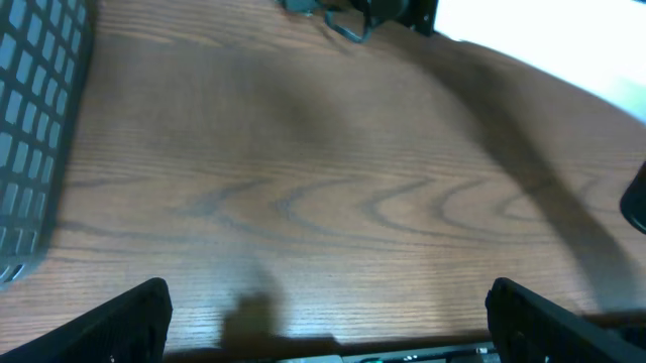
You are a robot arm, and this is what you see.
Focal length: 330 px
Please identify which of the point at [366, 55] and the point at [626, 86] is nearest the camera.
Answer: point at [626, 86]
Please identify which of the point at [113, 34] and the point at [556, 94] is nearest the camera.
Answer: point at [113, 34]
Please identify which of the point at [539, 50] and the point at [358, 39] is nearest the camera.
Answer: point at [539, 50]
Find the distance between the point at [608, 324] and the point at [113, 34]. In inches, please.
Answer: 30.3
